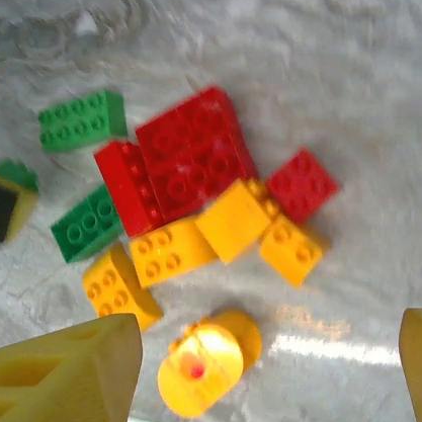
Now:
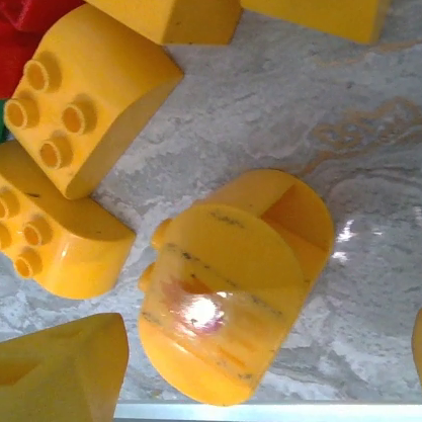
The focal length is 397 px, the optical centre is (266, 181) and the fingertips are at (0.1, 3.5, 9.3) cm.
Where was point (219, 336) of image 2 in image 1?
[198, 382]
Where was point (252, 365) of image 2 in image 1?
[208, 400]
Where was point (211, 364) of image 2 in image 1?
[189, 395]
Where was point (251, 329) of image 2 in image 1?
[214, 382]
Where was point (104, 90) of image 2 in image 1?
[188, 256]
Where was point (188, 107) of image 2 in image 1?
[218, 272]
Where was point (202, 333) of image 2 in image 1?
[192, 378]
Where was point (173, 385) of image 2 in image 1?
[167, 403]
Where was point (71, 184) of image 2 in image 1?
[150, 285]
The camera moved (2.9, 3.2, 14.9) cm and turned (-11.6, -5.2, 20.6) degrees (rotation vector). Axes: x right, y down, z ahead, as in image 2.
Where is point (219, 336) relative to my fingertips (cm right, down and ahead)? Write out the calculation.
Match in image 1: (198, 382)
Lens distortion: small
Corrected for the turn = (198, 382) rotated by (11.6, 5.2, -20.6) degrees = (293, 294)
Shift in x = 293 - 219 = 74 px
Pixels from centre = 293 - 266 = 27 px
Depth = (focal length * move right - pixels from centre * move ahead) / shift = (397 * 2.9 - 27 * 14.9) / 74 = (1151.3 - 402.3) / 74 = 749 / 74 = 10.1 cm
Right of the camera = (x - centre x) * depth / focal length = (219 - 266) * 10.1 / 397 = -1.2 cm
Down from the camera = (y - centre y) * depth / focal length = (336 - 181) * 10.1 / 397 = 3.9 cm
Offset = (right, down, depth) - fingertips = (-1.2, 3.9, 10.1) - (0.1, 3.5, 9.3) = (-1.3, 0.4, 0.8) cm
Between the fingers? maybe
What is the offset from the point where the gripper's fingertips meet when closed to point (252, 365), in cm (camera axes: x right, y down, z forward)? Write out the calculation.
Match in image 1: (208, 400)
Lens distortion: small
Corrected for the turn = (208, 400) rotated by (11.6, 5.2, -20.6) degrees = (307, 305)
Shift in y = 305 - 365 = -60 px
Pixels from centre = 305 - 181 = 124 px
Depth = (focal length * move down - pixels from centre * move ahead) / shift = (397 * 3.2 - 124 * 14.9) / (-60) = (1270.4 - 1847.6) / (-60) = -577.2 / (-60) = 9.6 cm
Right of the camera = (x - centre x) * depth / focal length = (252 - 266) * 9.6 / 397 = -0.3 cm
Down from the camera = (y - centre y) * depth / focal length = (365 - 181) * 9.6 / 397 = 4.4 cm
Offset = (right, down, depth) - fingertips = (-0.3, 4.4, 9.6) - (0.1, 3.5, 9.3) = (-0.4, 0.9, 0.3) cm
Between the fingers? maybe
